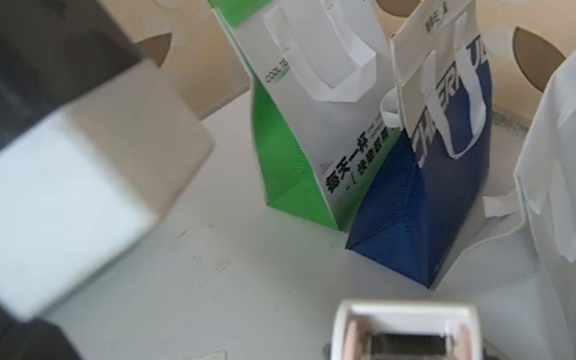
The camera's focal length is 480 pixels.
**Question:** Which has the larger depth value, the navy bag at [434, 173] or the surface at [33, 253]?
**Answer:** The navy bag at [434, 173]

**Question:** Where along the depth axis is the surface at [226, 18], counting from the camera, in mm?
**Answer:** Roughly 450 millimetres

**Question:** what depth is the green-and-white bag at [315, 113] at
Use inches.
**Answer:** Roughly 19.9 inches

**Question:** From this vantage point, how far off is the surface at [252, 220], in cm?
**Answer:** Roughly 62.7 centimetres

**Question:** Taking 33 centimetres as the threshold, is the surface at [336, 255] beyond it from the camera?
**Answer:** Yep

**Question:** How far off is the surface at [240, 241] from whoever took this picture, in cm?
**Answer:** Roughly 60.8 centimetres

